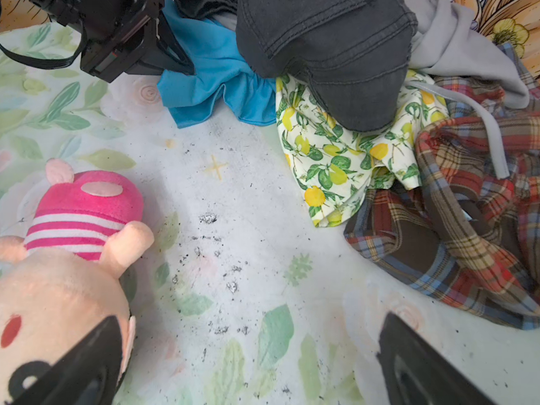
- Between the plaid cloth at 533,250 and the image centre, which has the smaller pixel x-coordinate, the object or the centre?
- The centre
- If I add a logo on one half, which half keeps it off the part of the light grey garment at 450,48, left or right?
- Left
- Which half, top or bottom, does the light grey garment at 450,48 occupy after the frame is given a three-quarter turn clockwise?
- Top
